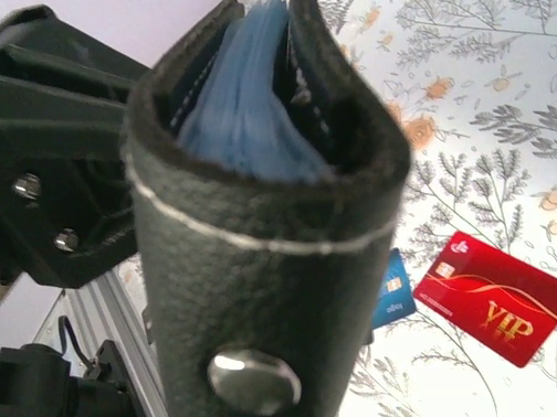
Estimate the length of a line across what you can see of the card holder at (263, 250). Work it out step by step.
True span ≈ 2.2 cm
Opposite edges: (146, 282), (389, 242)
Apparent span = sqrt((389 - 146)^2 + (282 - 242)^2) = 246 px
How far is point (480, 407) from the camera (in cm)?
27.4
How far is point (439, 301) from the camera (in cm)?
31.2
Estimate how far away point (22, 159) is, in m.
0.126
